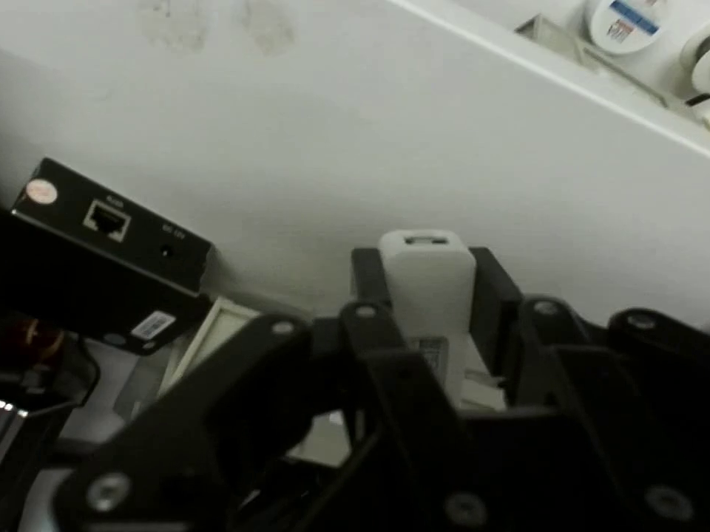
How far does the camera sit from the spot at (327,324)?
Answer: 13.0 centimetres
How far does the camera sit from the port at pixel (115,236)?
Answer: 24.4 centimetres
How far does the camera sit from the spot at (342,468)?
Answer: 8.4 centimetres
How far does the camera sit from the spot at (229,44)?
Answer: 17.6 centimetres
